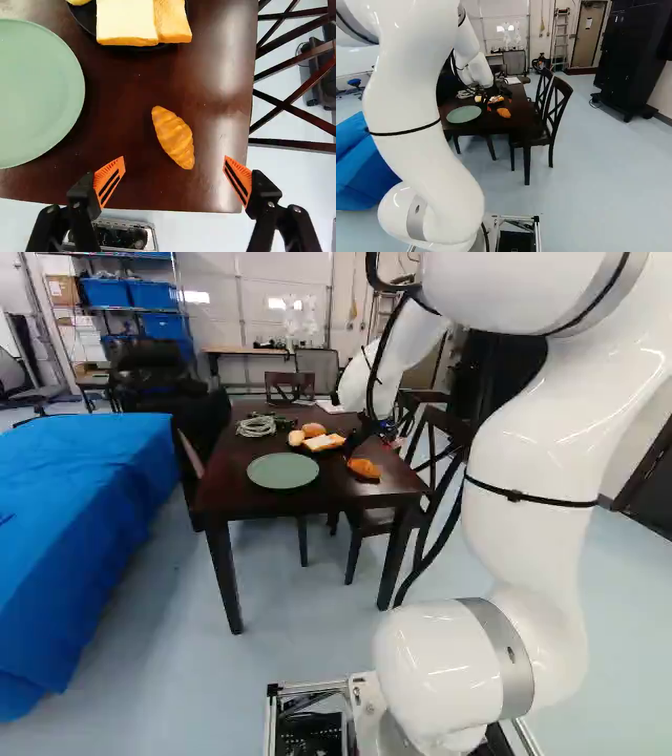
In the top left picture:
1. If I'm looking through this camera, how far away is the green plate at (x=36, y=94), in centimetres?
Close to 20.7 centimetres.
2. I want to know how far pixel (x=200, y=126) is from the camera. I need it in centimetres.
I'd say 29.5 centimetres.
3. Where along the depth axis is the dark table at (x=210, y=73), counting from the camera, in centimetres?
31.5 centimetres from the camera.
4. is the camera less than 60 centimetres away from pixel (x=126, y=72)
yes
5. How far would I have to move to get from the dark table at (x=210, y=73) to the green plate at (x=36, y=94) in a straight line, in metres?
Roughly 0.353 metres in a straight line.
